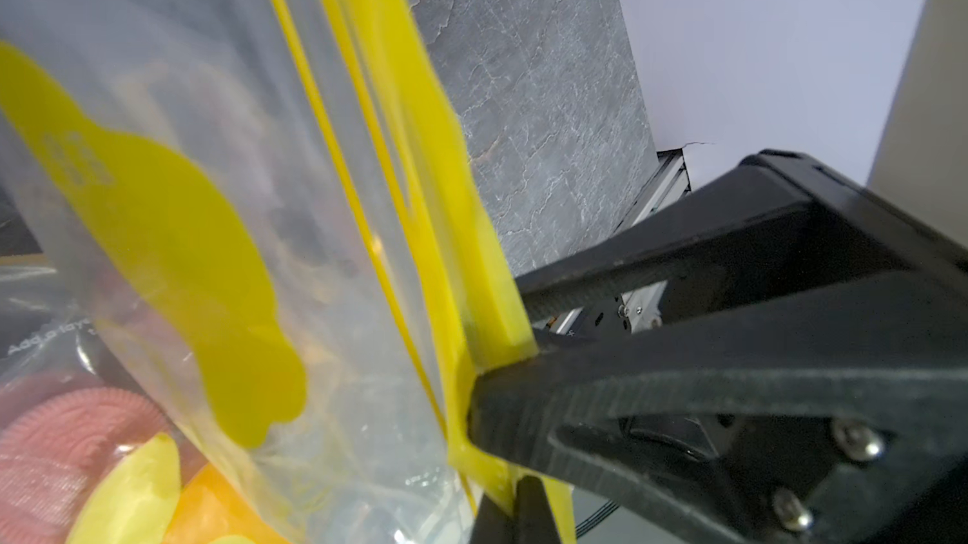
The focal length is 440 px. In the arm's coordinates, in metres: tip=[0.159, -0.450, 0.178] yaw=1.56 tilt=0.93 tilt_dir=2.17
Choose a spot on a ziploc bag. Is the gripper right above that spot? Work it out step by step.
Ziploc bag: pixel (62, 523)
Where the gripper would land: (254, 377)
Error right in the picture ~ -0.064 m
Error up in the picture ~ -0.021 m
Picture right, in the arm's axes = (cos(yaw), sin(yaw)) = (cos(1.56), sin(1.56)) = (0.011, 1.000)
Picture up, in the arm's axes = (-sin(yaw), cos(yaw)) = (-1.000, 0.011)
Move = error right * picture right + error up * picture up = -0.064 * (0.011, 1.000) + (-0.021) * (-1.000, 0.011) = (0.020, -0.064) m
Target = tip + move = (0.159, -0.450) + (0.020, -0.064) = (0.179, -0.514) m
Length of the move = sqrt(0.020**2 + (-0.064)**2) = 0.067 m
Lined up (within 0.02 m)? 0.067 >= 0.02, so no
